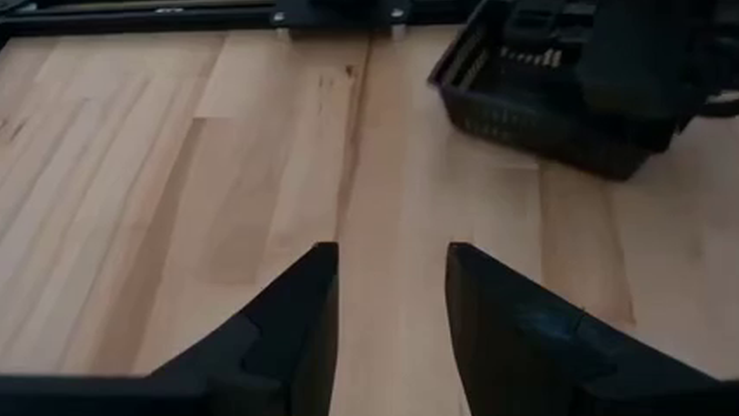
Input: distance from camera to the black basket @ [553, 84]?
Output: It's roughly 38.2cm from the lens.
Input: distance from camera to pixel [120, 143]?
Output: It's roughly 46.1cm from the lens.
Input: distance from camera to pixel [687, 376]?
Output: It's roughly 6.3cm from the lens.
